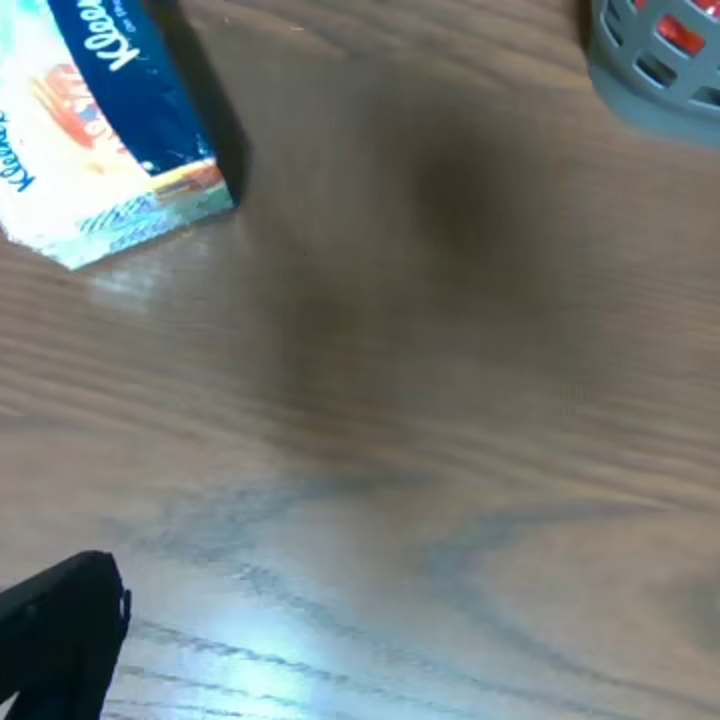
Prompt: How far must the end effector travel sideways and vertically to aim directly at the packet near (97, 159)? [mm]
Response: 116 to the left / 37 up

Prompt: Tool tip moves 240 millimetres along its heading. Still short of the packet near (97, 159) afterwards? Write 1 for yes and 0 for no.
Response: 0

